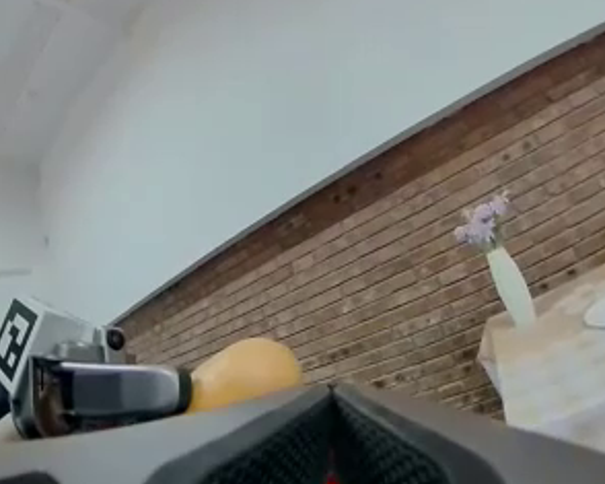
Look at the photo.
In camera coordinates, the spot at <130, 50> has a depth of 69 inches.
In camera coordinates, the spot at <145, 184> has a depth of 66 inches.
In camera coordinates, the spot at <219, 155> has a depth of 55 inches.
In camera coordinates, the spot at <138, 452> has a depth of 2 inches.
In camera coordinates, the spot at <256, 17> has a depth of 50 inches.
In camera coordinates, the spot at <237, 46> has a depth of 52 inches.
